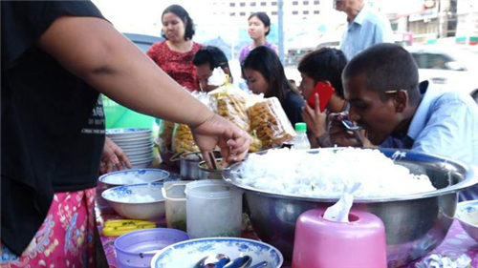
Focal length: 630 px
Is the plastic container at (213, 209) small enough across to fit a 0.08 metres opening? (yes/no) No
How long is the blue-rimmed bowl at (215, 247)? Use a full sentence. The longest side of the blue-rimmed bowl at (215, 247) is approximately 0.23 metres.
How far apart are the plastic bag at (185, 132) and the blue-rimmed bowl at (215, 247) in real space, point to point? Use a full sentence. A straight line from the plastic bag at (185, 132) to the blue-rimmed bowl at (215, 247) would be 0.75 metres long.
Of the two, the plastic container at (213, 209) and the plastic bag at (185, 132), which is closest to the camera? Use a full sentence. Between the plastic container at (213, 209) and the plastic bag at (185, 132), the lens is nearest to the plastic container.
